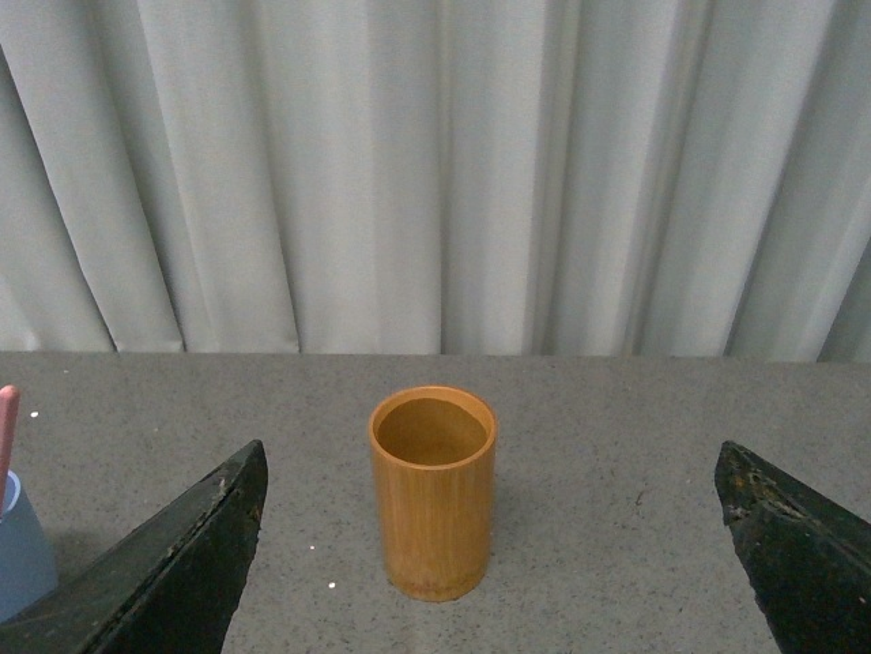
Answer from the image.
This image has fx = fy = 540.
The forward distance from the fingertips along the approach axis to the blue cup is 5.5 inches.
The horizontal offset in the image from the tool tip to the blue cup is 10.4 inches to the left.
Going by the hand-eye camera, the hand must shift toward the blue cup down.
